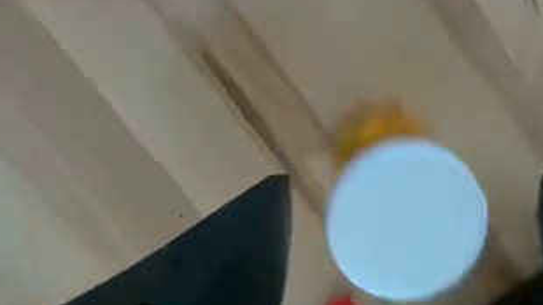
- What's the depth of the white cap at pixel (x=407, y=218) in this frame? In centimetres, please. Digits only.
= 15.3
- Kindly provide the distance between the spot at pixel (x=6, y=4) and the spot at pixel (x=291, y=297). In centimetres, please. Digits only.
= 15.0
- the depth at the spot at pixel (x=18, y=95)? In centimetres, please. Digits only.
= 22.3
- What's the depth to the spot at pixel (x=296, y=219)? In centimetres, please. Digits only.
= 22.8
- What's the camera depth reading for the spot at pixel (x=6, y=4)? In centimetres, please. Digits only.
= 21.5
- How far is the spot at pixel (x=32, y=69) to the white cap at pixel (x=407, y=218)? In centimetres, please. Digits only.
= 14.6
